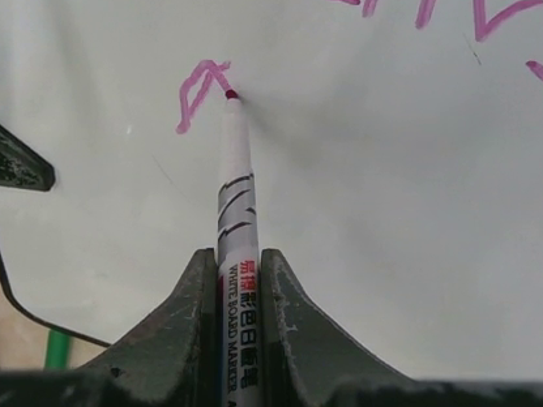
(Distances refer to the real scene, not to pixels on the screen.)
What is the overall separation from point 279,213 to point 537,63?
0.101 meters

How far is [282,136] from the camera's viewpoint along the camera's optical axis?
181 mm

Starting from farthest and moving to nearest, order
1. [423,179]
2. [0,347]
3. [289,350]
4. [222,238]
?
[0,347], [423,179], [222,238], [289,350]

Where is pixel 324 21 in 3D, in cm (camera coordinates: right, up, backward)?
(1.4, 4.8, -14.8)

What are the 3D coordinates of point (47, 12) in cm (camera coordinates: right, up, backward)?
(-6.8, 5.8, -16.8)

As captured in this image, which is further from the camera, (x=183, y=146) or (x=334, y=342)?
(x=183, y=146)

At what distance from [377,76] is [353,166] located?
36mm

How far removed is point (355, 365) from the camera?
7.6 centimetres

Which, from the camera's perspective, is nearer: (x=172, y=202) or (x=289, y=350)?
(x=289, y=350)

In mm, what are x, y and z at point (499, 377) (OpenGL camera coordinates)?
(101, -77, -255)

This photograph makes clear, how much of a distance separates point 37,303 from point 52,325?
2.4 cm

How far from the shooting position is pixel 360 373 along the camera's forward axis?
2.89 inches

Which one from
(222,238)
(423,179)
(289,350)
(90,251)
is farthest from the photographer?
(90,251)

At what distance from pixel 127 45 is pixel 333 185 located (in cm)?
8.1

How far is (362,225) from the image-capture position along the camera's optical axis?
203mm

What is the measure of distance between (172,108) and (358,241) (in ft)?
0.271

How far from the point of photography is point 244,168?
150mm

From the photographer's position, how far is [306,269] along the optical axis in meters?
0.230

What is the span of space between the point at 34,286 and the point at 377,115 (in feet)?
0.707

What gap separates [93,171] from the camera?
0.217 metres

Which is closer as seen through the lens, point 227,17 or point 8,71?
point 227,17

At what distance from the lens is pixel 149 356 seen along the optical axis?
7.7 cm

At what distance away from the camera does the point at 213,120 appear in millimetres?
184
